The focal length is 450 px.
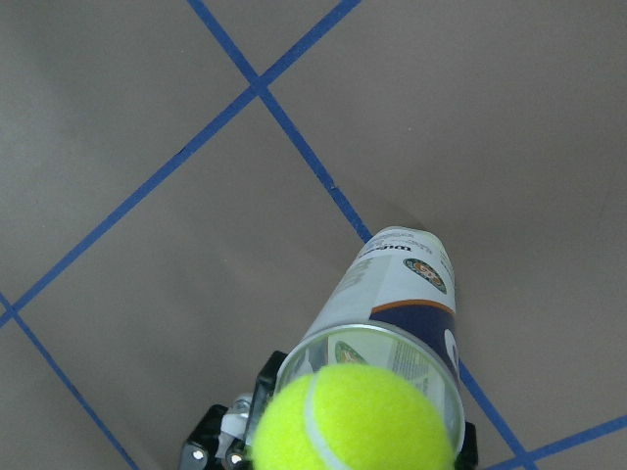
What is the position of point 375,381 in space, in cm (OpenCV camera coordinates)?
(2.0, 4.7, 14.4)

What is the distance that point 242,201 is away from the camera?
0.405m

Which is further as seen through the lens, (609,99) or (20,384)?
(20,384)

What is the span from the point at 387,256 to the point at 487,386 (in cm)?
19.5

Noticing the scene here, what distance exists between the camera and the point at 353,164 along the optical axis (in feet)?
1.211

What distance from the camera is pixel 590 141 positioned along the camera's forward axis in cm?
32.0

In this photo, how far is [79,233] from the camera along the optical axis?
0.464 meters

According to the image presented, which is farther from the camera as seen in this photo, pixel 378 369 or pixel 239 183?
pixel 239 183

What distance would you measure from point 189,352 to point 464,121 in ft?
1.123

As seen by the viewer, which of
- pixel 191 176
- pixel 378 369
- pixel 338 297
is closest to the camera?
pixel 378 369

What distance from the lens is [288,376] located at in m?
0.175

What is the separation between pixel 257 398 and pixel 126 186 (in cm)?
31.7

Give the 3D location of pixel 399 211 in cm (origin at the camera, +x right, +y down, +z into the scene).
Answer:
(7.0, -1.8, 36.9)

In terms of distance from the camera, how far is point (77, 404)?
534 millimetres

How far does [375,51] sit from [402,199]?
115mm

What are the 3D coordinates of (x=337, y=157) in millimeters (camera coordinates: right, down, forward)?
(20, -63, 371)

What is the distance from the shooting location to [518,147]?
0.333m

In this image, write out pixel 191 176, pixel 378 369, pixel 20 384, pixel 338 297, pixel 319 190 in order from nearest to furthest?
pixel 378 369 → pixel 338 297 → pixel 319 190 → pixel 191 176 → pixel 20 384

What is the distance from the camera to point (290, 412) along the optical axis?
142mm

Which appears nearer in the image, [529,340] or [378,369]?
[378,369]

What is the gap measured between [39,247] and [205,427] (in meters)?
0.379

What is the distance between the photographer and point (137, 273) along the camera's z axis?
0.457m

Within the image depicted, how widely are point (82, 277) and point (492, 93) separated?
43.0cm
